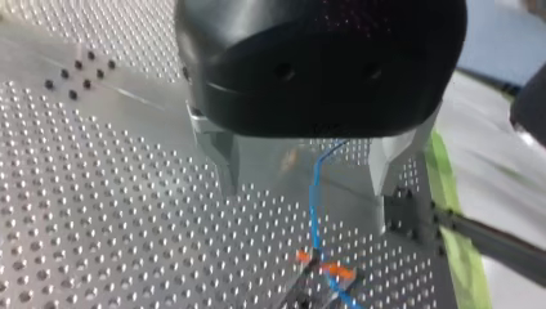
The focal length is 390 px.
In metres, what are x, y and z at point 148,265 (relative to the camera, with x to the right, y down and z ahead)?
(-0.116, 0.089, 0.352)

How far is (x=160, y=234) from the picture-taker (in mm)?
379

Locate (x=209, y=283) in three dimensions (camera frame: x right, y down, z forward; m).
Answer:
(-0.063, 0.108, 0.361)

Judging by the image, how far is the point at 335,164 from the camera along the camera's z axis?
56.8 centimetres

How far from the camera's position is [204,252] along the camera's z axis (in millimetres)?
382

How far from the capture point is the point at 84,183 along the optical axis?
0.39 meters

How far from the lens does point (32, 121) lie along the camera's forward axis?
422 mm

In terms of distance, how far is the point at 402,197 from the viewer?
56.3 centimetres

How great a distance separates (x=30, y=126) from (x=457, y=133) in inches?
29.04

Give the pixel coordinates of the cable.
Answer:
(314, 213)

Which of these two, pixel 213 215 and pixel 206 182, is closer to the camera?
pixel 213 215

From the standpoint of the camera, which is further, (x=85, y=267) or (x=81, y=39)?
(x=81, y=39)

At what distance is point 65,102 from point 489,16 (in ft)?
4.39

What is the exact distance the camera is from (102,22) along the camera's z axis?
614 mm

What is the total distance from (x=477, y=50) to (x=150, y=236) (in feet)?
3.73

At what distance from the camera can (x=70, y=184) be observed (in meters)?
0.38

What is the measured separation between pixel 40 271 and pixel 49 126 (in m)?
0.18

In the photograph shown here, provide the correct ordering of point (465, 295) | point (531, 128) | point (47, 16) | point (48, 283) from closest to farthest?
point (48, 283) → point (465, 295) → point (47, 16) → point (531, 128)

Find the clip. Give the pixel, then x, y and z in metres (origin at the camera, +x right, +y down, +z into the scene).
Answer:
(325,267), at (0.051, 0.109, 0.423)
